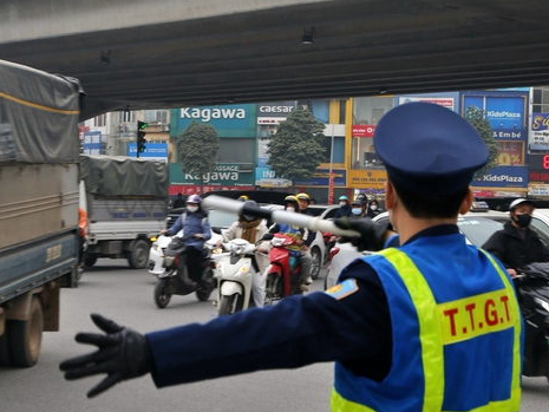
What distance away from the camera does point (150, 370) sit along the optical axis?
1.84m

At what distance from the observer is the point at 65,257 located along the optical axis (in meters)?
10.0

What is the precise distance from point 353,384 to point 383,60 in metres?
23.7

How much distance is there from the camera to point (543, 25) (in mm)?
18801

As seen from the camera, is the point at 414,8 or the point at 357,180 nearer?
the point at 414,8

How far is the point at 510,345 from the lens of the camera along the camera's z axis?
222cm

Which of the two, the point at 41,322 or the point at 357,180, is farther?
the point at 357,180

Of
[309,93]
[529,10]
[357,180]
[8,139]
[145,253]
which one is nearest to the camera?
[8,139]

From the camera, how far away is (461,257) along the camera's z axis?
84.6 inches

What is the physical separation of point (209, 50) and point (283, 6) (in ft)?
20.9

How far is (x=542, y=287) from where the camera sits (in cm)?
836

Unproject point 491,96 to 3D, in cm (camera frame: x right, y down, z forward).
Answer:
(1562, -790, 6807)

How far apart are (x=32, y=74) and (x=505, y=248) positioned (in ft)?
15.5

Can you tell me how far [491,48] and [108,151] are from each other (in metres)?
53.4

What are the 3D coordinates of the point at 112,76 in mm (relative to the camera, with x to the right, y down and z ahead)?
(-5401, -4336, 31294)

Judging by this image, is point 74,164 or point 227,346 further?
point 74,164

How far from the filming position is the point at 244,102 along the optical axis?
3899 centimetres

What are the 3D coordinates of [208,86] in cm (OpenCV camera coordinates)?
(-230, -414, 3263)

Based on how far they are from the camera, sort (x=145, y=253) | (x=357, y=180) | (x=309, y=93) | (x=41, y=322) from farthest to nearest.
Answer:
(x=357, y=180) > (x=309, y=93) > (x=145, y=253) > (x=41, y=322)

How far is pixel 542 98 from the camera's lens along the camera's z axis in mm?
70043

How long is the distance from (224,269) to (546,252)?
13.9 feet

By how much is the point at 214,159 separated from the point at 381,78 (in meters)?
41.6

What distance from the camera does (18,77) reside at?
843cm
